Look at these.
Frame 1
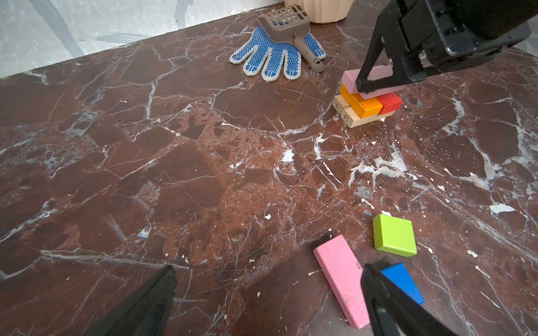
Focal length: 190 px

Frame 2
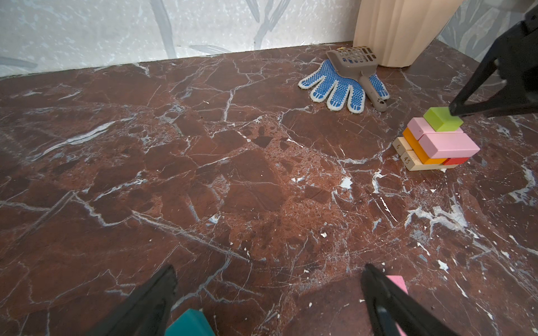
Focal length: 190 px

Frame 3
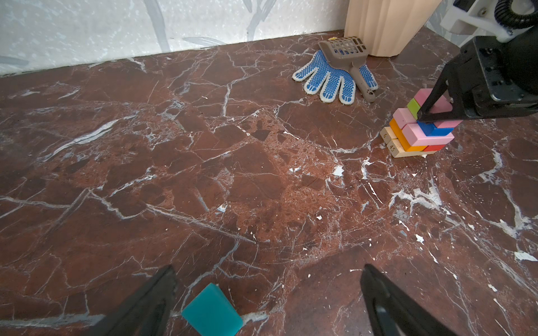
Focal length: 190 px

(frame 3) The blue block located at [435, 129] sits 30.2 centimeters from the gripper's fingertips.
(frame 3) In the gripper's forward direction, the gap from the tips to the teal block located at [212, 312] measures 3.1 centimeters.
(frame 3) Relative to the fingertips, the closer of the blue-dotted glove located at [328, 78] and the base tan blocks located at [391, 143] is the base tan blocks.
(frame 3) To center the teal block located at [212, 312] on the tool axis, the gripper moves 4.6 centimeters to the left and 8.9 centimeters down.
